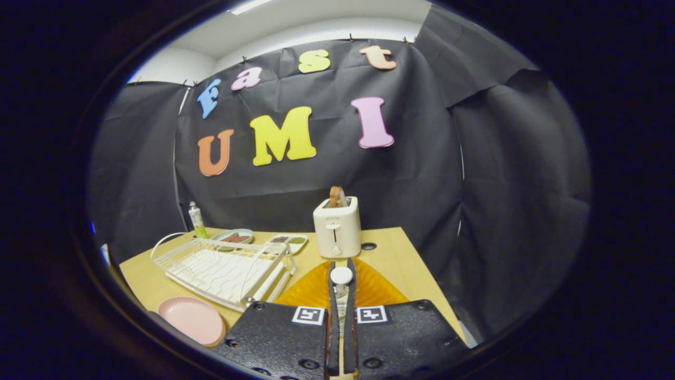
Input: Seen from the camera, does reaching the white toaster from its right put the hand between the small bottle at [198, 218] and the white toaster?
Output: No.
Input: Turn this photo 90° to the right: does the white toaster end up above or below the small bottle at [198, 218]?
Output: Below.
